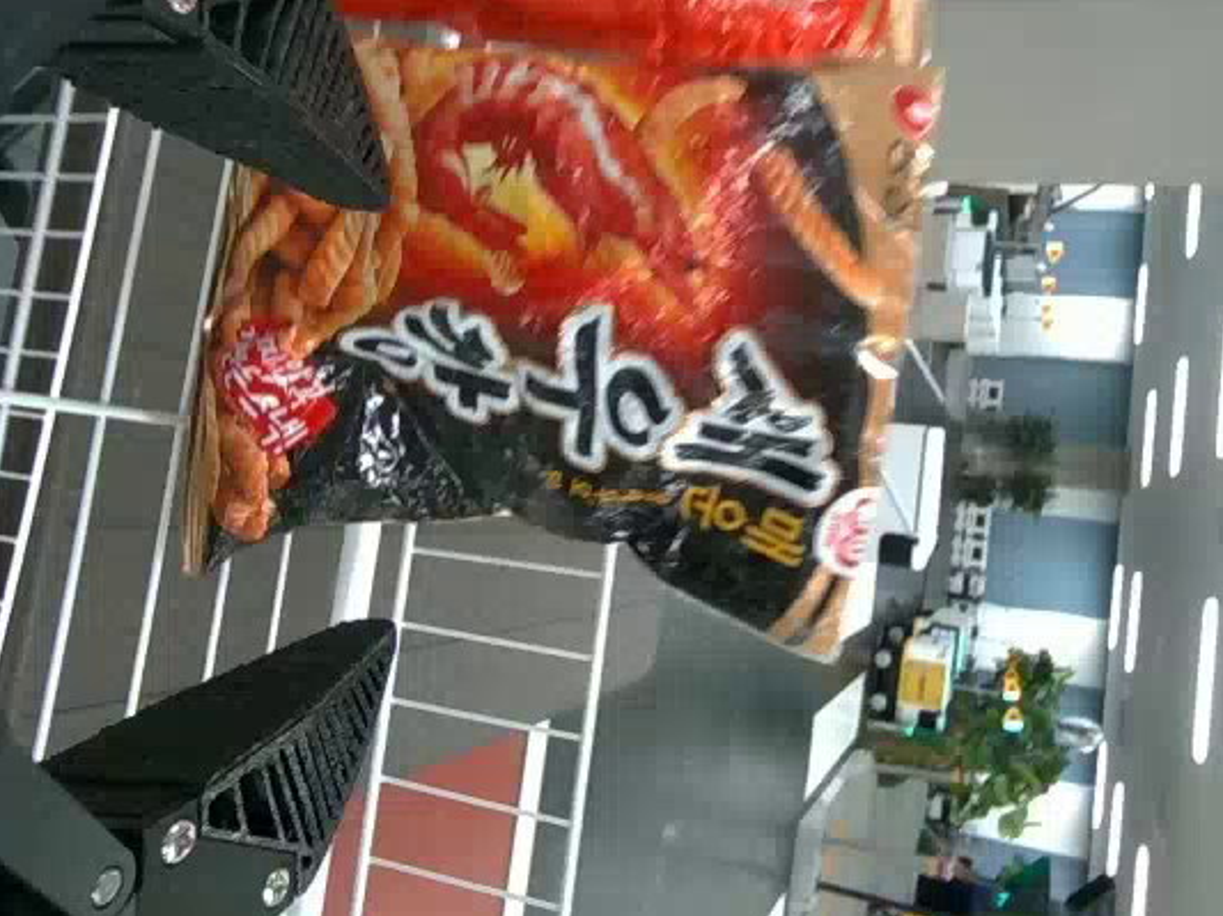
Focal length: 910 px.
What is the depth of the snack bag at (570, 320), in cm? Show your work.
Real span ≈ 18.9 cm
Opposite edges: (224, 272), (894, 366)
Apparent span = sqrt((894 - 224)^2 + (366 - 272)^2) = 677 px
Depth = focal length * real span / apparent span = 910 * 18.9 / 677 = 25.4 cm
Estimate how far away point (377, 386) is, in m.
0.25
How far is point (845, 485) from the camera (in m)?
0.24
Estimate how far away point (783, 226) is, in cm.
24.1
